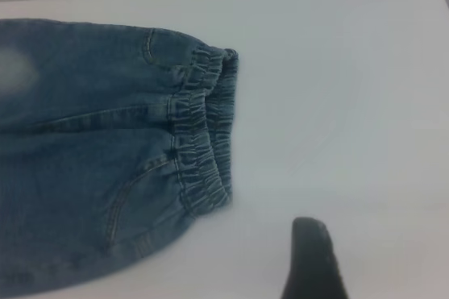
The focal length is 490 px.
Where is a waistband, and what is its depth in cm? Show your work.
Location: (204, 132)
Edges: (173, 129), (230, 132)
Size in pixels = sqrt((230 - 173)^2 + (132 - 129)^2) = 57 px
True size ≈ 6.4 cm
Depth = focal length * true size / size in pixels = 490 * 6.4 / 57 = 55.0 cm
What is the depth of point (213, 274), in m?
0.446
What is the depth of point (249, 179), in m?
0.507
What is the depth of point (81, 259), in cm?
46.4
